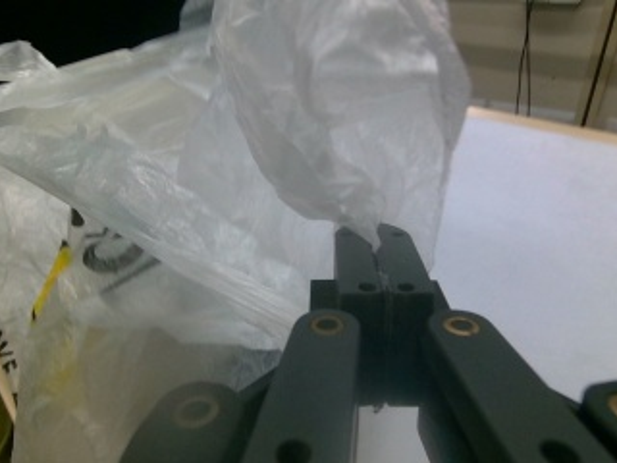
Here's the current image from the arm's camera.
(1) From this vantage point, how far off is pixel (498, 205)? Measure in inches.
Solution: Around 14.1 in.
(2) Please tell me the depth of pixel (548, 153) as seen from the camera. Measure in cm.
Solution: Around 41.3 cm.
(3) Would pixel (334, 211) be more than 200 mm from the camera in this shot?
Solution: No.
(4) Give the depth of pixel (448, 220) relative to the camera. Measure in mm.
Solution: Around 352 mm.
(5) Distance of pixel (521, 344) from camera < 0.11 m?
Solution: No.
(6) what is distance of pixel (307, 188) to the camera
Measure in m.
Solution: Around 0.125 m.
